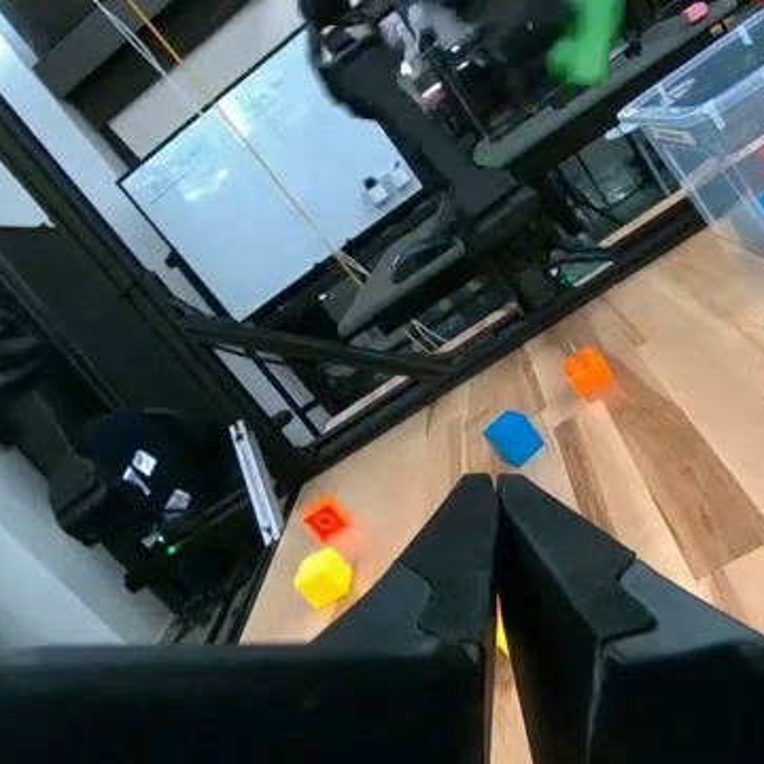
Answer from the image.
Operator: Of the two ends of the x-interval covering the small yellow cube at (325,571) and the blue block at (514,438), which, left or right, is set by the small yellow cube at (325,571)? Return JSON.
Robot: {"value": "left"}
Operator: After rotating the picture a whole turn, is the small yellow cube at (325,571) on the left or right of the blue block at (514,438)? Return JSON.
Robot: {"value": "left"}
